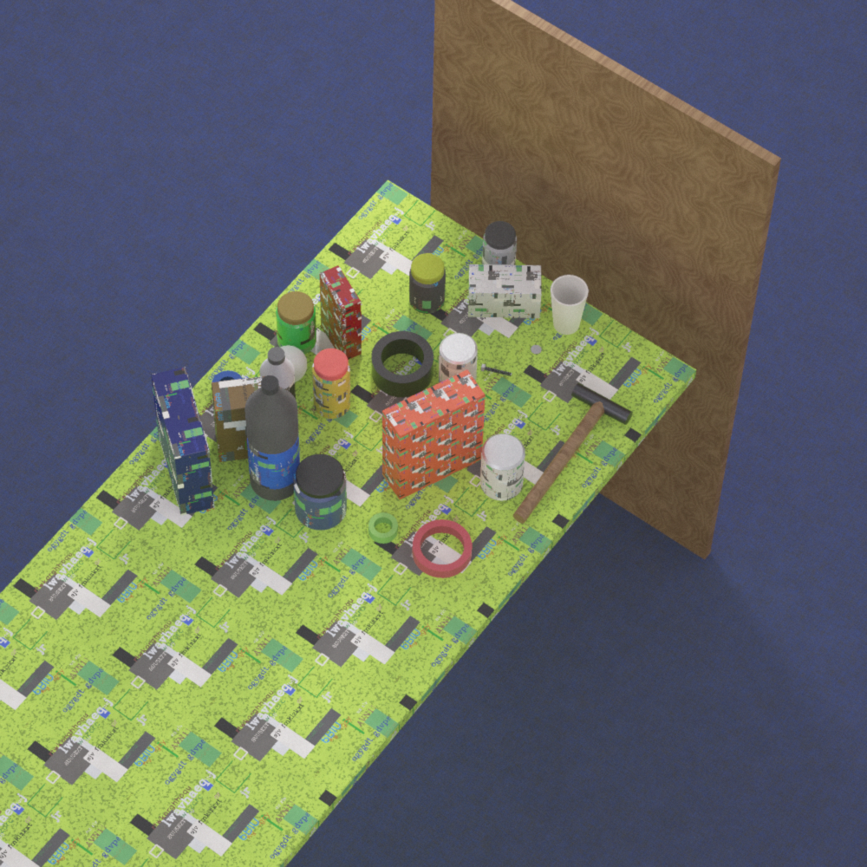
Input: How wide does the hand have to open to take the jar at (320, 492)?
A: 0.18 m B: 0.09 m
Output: B
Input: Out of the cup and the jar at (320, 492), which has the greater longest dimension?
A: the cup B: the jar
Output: B
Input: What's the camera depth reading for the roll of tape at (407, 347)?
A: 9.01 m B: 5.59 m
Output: B
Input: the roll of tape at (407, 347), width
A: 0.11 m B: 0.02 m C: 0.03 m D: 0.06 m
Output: A
